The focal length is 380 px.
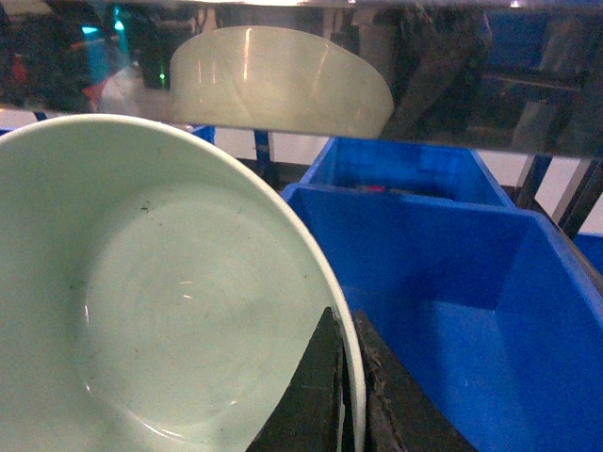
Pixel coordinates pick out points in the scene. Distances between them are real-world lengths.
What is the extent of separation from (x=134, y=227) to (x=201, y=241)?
0.074 feet

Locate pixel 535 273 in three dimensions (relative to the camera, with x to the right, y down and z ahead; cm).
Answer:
(27.4, 4.6, 45.7)

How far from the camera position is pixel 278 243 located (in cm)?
10.6

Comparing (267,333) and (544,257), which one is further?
(544,257)

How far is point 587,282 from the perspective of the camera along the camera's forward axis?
1.214 ft

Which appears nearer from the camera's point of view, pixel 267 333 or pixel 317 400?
pixel 317 400

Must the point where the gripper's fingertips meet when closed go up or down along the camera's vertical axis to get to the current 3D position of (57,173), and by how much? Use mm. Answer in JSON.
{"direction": "up", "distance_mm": 39}

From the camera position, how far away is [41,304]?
122 mm

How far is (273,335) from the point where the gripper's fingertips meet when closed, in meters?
0.03

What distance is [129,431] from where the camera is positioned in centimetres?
12.5

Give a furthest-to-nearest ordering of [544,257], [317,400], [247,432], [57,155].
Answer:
[544,257], [247,432], [57,155], [317,400]

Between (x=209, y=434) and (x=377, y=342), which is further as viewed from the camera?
(x=209, y=434)

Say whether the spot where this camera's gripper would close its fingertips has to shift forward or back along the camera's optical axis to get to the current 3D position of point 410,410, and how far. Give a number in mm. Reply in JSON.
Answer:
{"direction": "back", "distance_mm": 35}

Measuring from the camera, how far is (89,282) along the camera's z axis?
0.13m

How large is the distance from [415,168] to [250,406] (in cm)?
89.0

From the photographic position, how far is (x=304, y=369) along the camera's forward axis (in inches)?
2.94

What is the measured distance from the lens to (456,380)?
481mm

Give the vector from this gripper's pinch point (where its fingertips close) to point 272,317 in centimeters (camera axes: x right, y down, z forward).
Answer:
(-2.0, 0.2, 1.4)

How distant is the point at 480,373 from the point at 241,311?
46.9cm

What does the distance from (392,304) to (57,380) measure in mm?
520

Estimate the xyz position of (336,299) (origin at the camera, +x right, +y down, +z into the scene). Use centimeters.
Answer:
(0.6, 1.4, 8.4)

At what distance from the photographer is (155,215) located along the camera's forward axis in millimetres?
117

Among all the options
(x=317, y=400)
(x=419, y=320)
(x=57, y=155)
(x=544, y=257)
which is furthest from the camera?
(x=419, y=320)

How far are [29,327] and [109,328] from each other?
0.02 meters

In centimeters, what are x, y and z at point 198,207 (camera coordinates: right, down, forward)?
(-3.3, -0.8, 11.3)

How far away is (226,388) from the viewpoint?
12.3 cm
